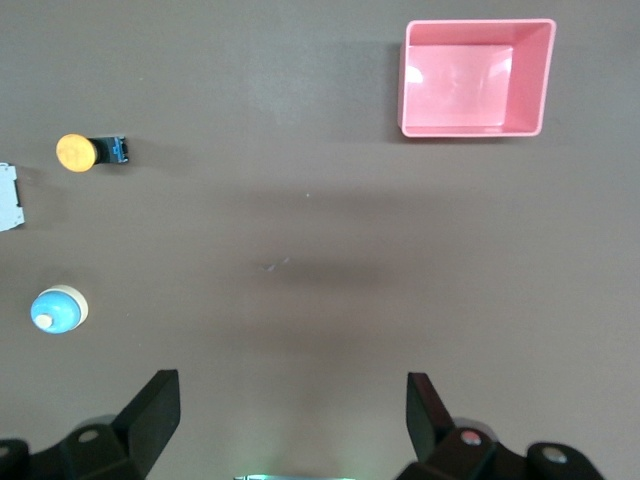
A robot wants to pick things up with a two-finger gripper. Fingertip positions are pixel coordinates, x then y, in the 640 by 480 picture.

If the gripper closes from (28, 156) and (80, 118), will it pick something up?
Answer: No

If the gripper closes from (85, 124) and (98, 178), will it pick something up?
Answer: Yes

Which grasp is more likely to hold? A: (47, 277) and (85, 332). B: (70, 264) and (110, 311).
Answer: A

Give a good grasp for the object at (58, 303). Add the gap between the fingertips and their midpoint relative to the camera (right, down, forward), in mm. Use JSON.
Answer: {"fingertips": [[42, 283], [84, 329]], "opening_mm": 81, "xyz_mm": [-352, 89, 521]}

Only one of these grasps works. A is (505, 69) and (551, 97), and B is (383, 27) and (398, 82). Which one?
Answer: A

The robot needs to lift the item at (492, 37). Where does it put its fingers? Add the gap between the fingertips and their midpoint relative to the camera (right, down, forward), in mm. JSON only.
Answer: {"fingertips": [[486, 49], [493, 12]], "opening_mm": 36, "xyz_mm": [176, -221, 403]}

